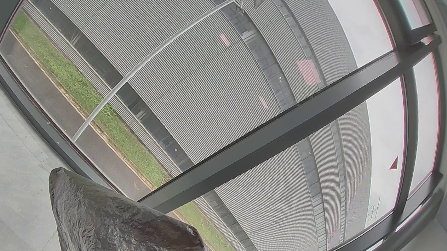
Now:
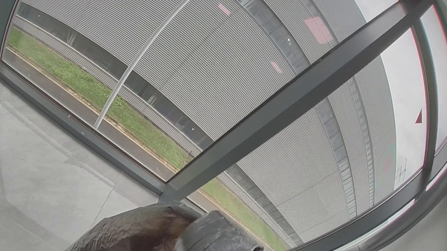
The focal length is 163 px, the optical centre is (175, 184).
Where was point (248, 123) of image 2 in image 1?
[229, 153]
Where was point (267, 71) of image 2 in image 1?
[254, 105]
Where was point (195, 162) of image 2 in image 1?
[174, 182]
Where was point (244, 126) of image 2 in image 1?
[225, 155]
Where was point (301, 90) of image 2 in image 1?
[286, 128]
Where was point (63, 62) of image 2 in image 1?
[62, 60]
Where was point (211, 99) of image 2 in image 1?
[196, 124]
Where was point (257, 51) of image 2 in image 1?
[249, 84]
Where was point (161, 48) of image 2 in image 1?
[157, 66]
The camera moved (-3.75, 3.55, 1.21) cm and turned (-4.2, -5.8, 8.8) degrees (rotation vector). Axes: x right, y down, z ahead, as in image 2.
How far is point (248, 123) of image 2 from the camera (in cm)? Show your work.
Match in image 1: (229, 153)
Lens distortion: too large to triangulate
Depth by eye ~ 65.6 cm
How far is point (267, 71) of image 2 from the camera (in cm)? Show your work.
Match in image 1: (254, 105)
Lens distortion: too large to triangulate
Depth by eye ~ 51.9 cm
